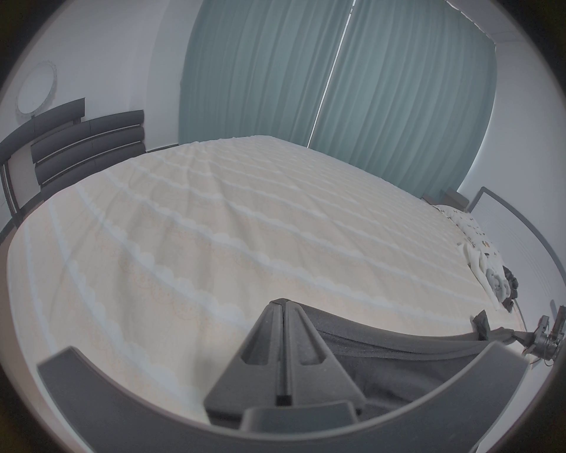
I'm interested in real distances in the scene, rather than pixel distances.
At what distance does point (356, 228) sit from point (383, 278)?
0.406ft

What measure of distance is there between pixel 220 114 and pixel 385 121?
1656mm

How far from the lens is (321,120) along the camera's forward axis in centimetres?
119.4

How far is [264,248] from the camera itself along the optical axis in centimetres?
20.1

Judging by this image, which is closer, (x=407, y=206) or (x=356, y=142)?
(x=407, y=206)

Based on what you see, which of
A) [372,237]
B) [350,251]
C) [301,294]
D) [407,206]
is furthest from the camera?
[407,206]

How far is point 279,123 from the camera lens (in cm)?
131.0

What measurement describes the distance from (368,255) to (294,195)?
19.7 centimetres

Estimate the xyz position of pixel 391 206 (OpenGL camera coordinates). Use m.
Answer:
(0.431, 0.081, -0.520)

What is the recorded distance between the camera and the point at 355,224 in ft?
1.041

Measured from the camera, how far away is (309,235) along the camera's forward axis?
248 millimetres

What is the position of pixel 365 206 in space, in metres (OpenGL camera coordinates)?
(0.252, 0.063, -0.424)

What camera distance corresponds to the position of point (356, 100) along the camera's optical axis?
1.009m

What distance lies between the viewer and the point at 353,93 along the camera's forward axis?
38.51 inches

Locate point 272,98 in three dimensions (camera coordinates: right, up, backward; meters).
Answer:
(-0.095, 1.210, -1.189)

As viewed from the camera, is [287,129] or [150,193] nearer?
[150,193]

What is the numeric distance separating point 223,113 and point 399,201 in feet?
5.884

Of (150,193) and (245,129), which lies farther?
(245,129)

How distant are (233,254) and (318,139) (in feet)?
4.766

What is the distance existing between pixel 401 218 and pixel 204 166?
0.636 metres

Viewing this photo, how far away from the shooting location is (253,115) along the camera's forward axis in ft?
4.330

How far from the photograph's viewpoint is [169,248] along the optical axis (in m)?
0.158

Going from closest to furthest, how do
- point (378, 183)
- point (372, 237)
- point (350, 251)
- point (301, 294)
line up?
point (301, 294), point (350, 251), point (372, 237), point (378, 183)
